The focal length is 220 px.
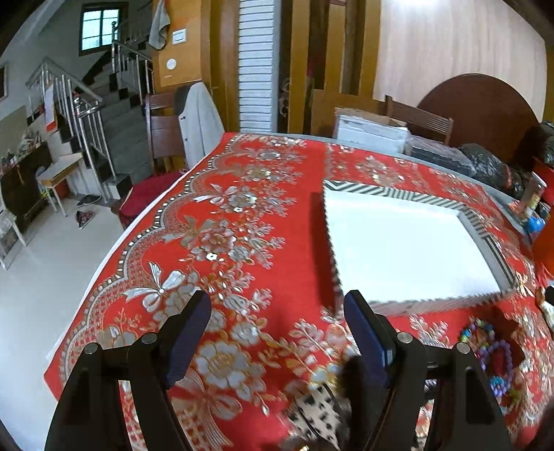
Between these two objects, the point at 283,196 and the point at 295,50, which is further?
the point at 295,50

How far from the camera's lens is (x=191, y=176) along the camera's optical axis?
44.7 centimetres

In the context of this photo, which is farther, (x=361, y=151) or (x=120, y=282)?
(x=361, y=151)

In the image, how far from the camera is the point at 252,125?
3.816 ft

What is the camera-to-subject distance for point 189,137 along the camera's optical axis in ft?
3.38

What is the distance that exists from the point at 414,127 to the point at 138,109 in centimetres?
317.8

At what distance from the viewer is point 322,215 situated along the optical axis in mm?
349

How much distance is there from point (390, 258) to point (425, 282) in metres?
0.06

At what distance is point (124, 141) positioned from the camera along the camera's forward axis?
6.359 ft

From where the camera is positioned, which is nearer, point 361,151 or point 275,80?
point 361,151

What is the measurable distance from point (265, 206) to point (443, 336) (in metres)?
0.33

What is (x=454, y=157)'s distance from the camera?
24.88 inches

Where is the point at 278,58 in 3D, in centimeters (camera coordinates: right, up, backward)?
(0.6, 93.6, -98.0)

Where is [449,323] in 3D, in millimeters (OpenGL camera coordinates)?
(216, -120, -193)

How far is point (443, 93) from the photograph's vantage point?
0.80 m

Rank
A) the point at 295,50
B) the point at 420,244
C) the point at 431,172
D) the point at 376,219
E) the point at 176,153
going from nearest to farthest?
the point at 420,244 < the point at 376,219 < the point at 431,172 < the point at 295,50 < the point at 176,153

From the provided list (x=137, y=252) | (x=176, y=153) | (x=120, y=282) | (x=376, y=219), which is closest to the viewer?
(x=120, y=282)

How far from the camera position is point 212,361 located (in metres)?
0.17

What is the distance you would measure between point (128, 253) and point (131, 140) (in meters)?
2.51

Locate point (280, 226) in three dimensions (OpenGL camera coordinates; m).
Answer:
(0.005, -0.001, -0.325)

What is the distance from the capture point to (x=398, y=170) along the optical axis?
1.696 feet

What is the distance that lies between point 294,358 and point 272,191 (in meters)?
0.29

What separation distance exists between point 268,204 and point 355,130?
531 mm
